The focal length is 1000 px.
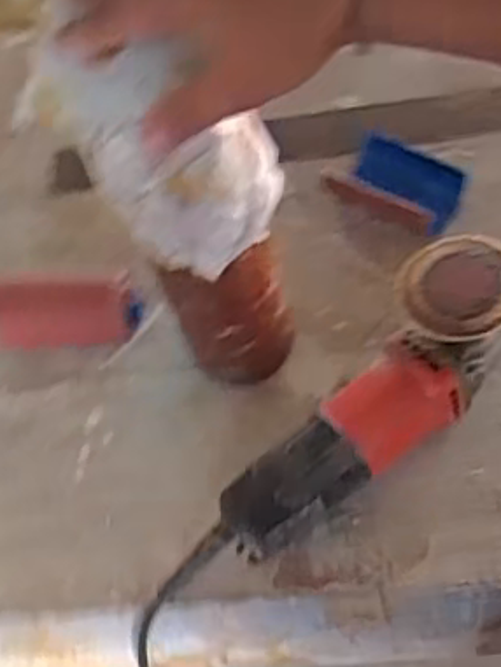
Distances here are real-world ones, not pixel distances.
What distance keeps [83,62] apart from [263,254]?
0.194 m

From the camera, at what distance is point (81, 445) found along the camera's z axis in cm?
77.4

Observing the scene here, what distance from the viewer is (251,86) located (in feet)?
1.602

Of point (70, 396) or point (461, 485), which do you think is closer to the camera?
point (461, 485)

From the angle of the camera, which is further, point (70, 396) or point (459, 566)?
point (70, 396)

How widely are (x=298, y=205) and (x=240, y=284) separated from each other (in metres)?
0.189

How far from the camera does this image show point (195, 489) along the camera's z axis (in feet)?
2.360

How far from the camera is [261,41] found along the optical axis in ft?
1.569

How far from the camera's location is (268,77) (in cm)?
48.8

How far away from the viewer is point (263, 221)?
65.9 cm

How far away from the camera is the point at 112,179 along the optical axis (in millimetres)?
615

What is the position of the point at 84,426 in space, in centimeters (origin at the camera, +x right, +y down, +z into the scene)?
(-12.8, 7.3, 78.3)

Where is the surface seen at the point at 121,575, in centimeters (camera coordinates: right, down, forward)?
(-9.1, 17.1, 69.7)

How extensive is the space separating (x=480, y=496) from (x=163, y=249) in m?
0.277

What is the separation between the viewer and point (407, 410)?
2.221ft

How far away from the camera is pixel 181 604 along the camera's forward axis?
688 millimetres

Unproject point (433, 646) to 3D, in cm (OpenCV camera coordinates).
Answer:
(14.6, 25.1, 76.7)

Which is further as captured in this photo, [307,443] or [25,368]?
[25,368]

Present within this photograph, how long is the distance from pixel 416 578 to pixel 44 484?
0.955ft

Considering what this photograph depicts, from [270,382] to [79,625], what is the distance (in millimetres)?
231

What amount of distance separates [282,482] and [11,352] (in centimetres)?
28.1
